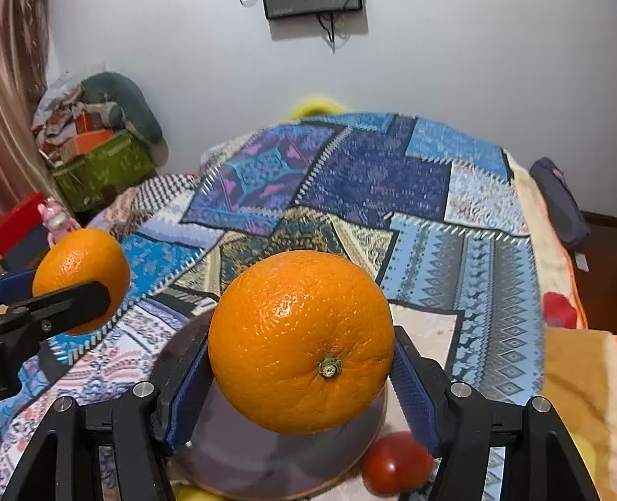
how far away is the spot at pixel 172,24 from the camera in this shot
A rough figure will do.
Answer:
The camera is 40in from the spot at pixel 172,24.
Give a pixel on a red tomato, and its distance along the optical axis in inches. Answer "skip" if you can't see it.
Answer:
395,463, 6in
